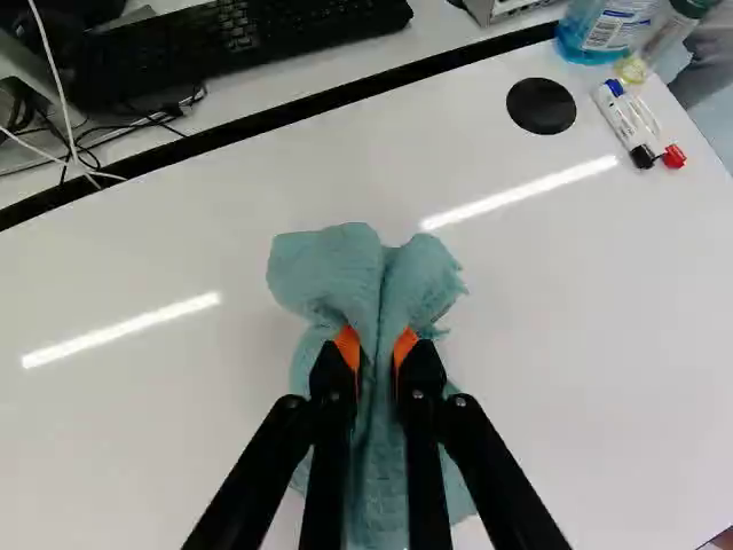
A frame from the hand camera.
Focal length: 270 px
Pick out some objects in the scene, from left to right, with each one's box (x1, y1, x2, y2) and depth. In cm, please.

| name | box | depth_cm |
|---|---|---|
| black keyboard | [71, 0, 412, 110] | 33.4 |
| black round disc | [506, 78, 576, 135] | 35.0 |
| clear plastic bottle | [557, 0, 657, 64] | 32.2 |

